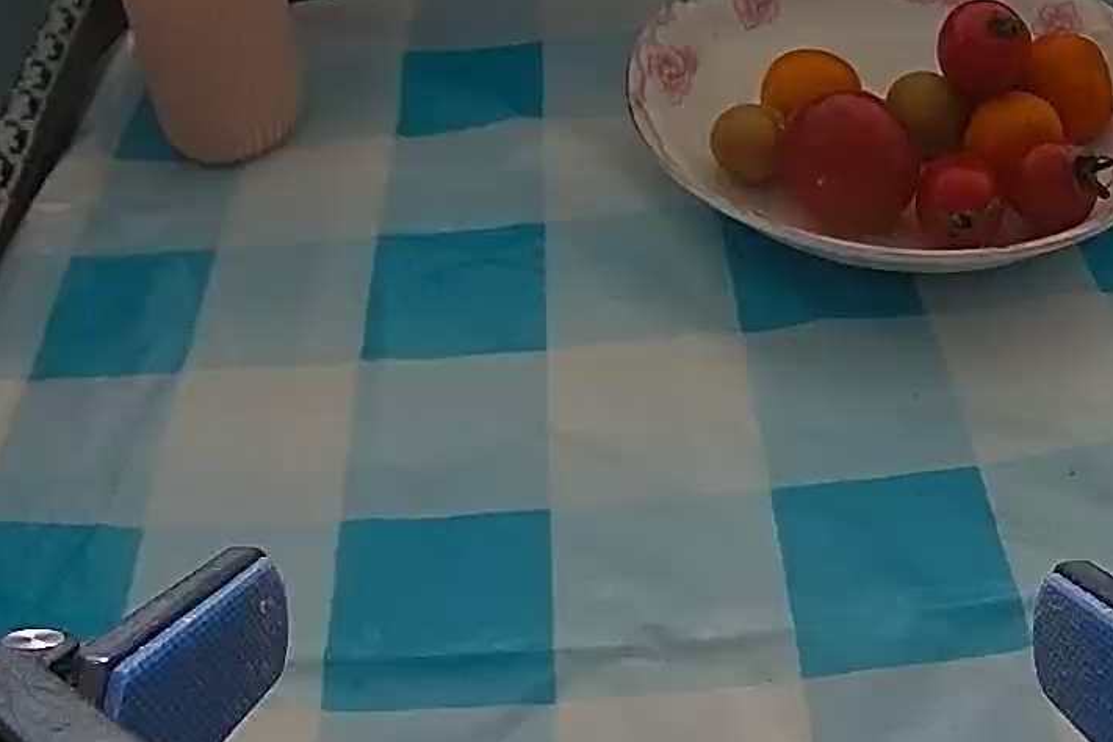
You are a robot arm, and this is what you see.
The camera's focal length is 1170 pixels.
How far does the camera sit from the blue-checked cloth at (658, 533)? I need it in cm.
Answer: 29.2 cm
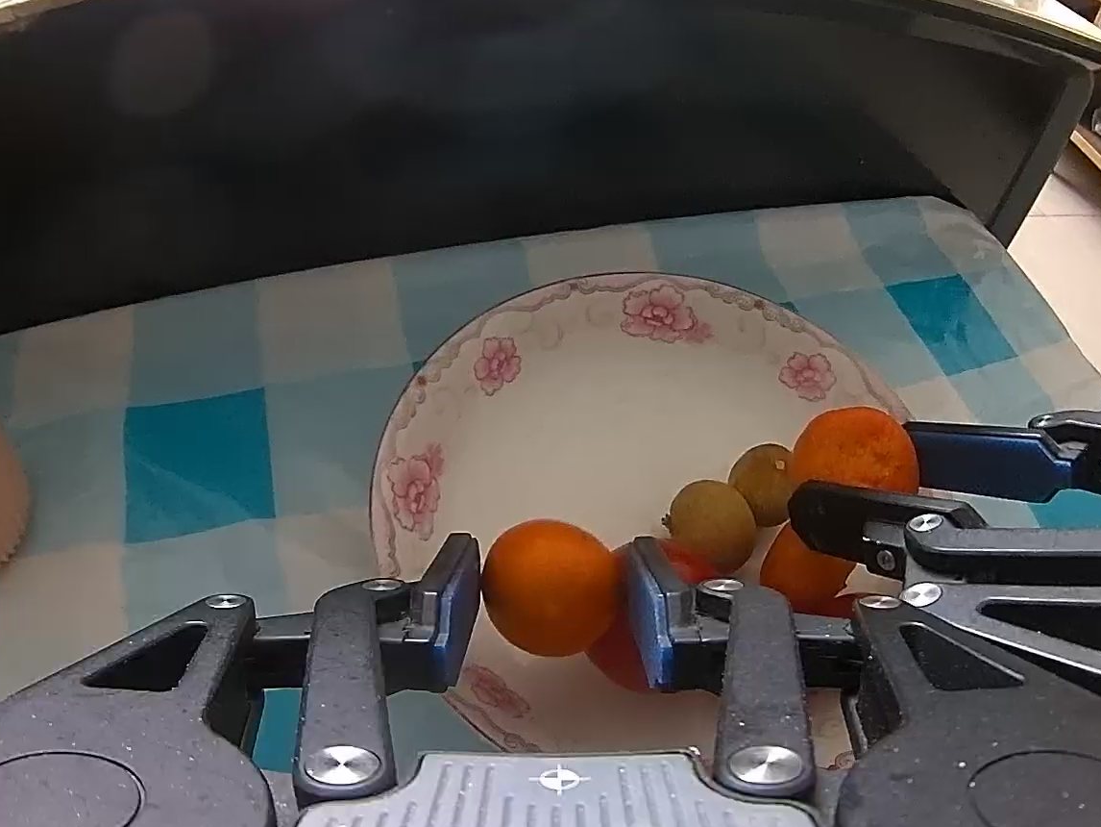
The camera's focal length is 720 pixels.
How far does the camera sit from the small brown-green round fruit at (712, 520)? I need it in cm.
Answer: 20.7 cm
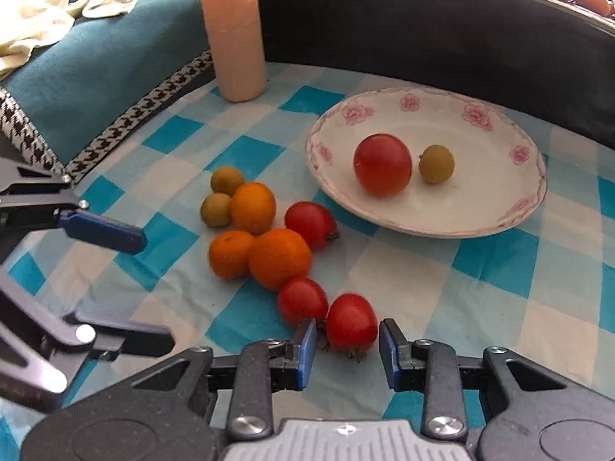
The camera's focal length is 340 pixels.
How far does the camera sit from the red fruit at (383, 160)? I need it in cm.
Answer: 21.5 cm
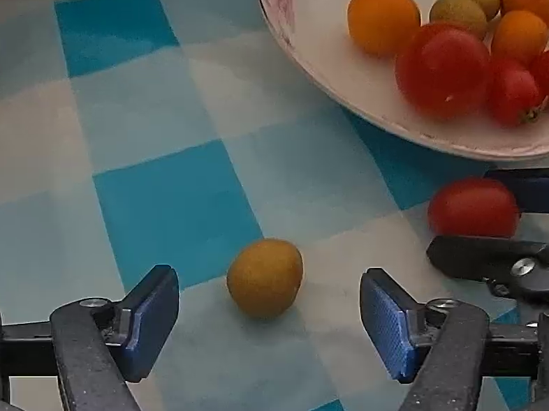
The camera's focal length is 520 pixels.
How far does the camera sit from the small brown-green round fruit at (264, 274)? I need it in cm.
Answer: 16.8 cm
